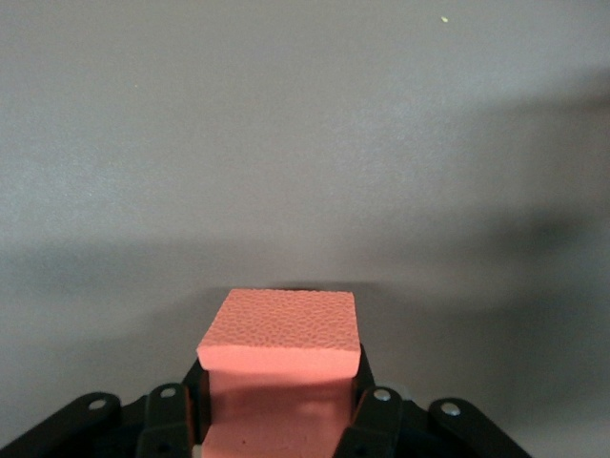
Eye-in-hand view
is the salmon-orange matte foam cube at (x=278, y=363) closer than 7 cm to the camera No.
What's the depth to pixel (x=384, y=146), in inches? 8.4 in.
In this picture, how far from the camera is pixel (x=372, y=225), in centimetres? 21.7 cm.
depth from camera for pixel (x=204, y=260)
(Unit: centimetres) 21.2 cm.
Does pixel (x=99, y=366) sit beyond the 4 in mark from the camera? Yes.
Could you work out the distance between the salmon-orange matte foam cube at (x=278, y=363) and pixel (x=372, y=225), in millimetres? 114 mm.
